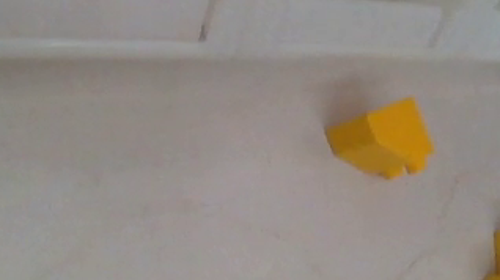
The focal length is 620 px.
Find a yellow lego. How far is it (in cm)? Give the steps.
Position in the image: (386, 142)
Endpoints: (345, 160), (425, 130)
Size in pixels = √((425 - 345)² + (160 - 130)²) = 85 px
Real size ≈ 3.8 cm
Depth = focal length · real size / size in pixels = 620 · 3.8 / 85 = 27.7 cm
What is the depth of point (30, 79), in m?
0.230
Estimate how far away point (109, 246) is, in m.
0.233
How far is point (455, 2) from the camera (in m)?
0.286
